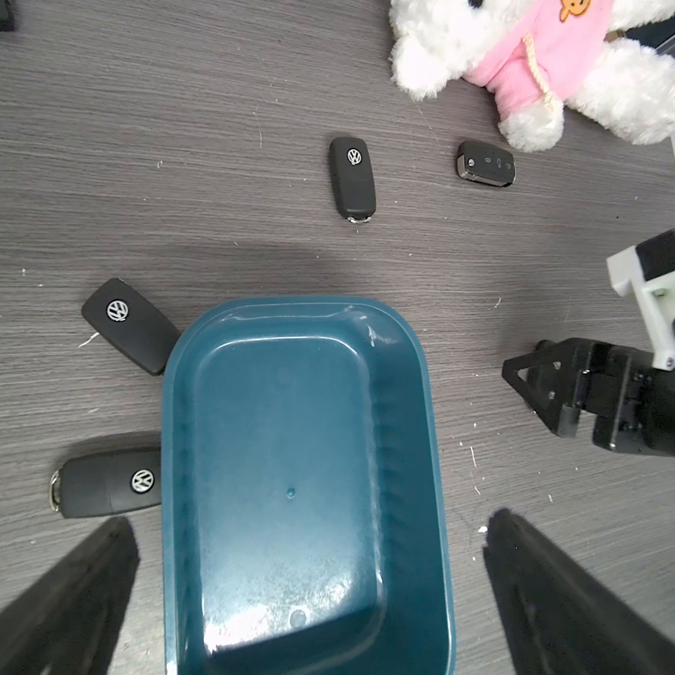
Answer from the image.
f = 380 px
the black car key at [126, 319] less than 10 cm from the end effector fingertips
(yes/no)
Answer: no
